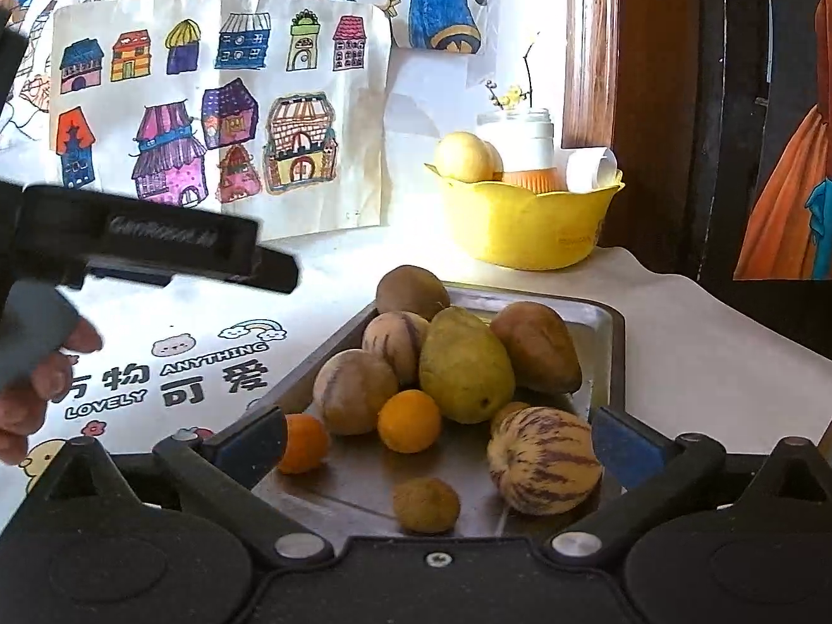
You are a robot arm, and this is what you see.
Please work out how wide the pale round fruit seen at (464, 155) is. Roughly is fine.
Something like 5 centimeters.

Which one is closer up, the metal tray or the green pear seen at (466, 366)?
The green pear is closer to the camera.

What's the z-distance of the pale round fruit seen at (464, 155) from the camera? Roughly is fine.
The pale round fruit seen at (464, 155) sits about 43 centimeters away.

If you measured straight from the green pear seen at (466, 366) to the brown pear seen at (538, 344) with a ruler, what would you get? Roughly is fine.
Best guess: 5 centimeters.

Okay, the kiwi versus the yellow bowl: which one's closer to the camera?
Should be the kiwi.

